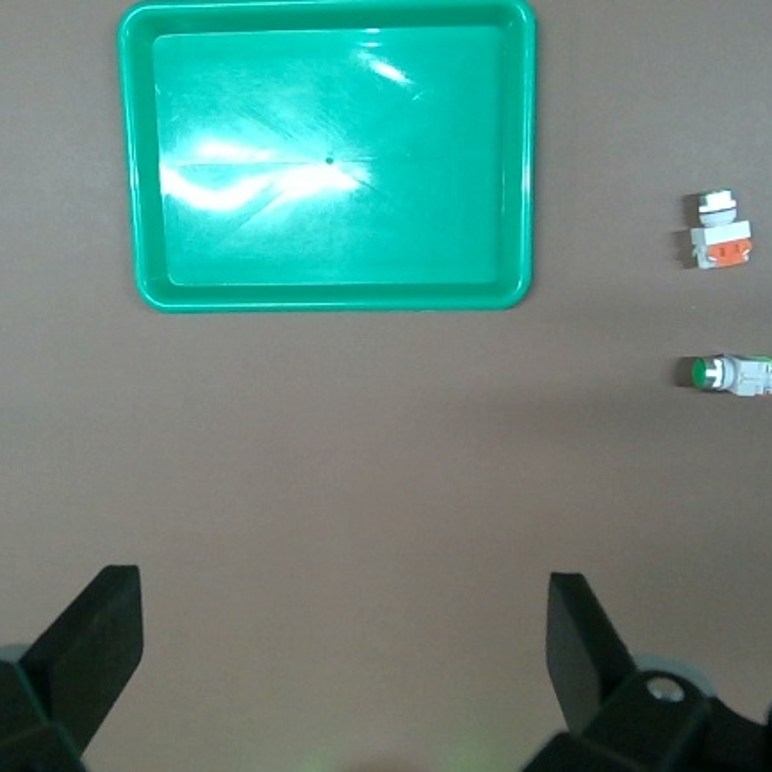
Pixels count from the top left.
What is the depth gap between the gripper fingertips and the green tray at (x=330, y=298), along the approach direction only in cm? 43.7 cm.
